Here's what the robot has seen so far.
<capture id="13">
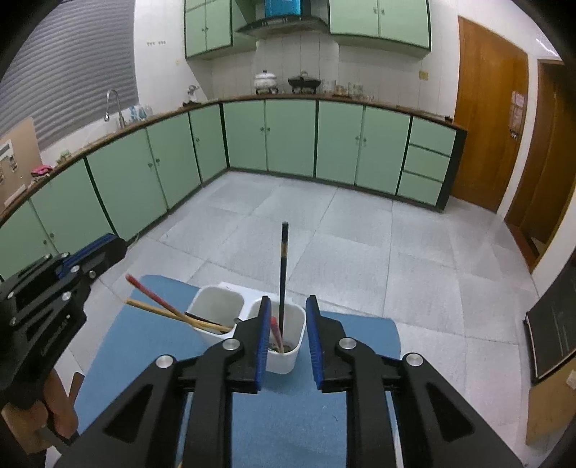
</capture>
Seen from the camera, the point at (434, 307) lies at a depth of 0.9 m.
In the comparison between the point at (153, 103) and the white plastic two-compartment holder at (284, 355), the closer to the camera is the white plastic two-compartment holder at (284, 355).
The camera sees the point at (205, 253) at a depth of 1.3 m.
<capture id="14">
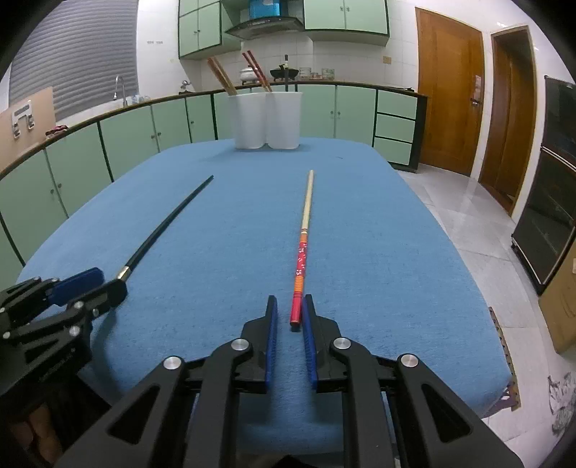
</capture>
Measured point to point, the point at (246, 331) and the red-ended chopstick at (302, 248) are 0.1 m apart.
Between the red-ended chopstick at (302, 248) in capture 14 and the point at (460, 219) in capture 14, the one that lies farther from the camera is the point at (460, 219) in capture 14.
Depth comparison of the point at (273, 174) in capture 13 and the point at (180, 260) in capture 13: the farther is the point at (273, 174) in capture 13.
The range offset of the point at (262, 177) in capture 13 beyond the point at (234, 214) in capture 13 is 0.5 m.
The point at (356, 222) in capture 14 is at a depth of 0.2 m.
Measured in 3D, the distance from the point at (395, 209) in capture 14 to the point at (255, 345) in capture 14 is 0.2 m.
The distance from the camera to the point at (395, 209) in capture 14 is 0.2 m.
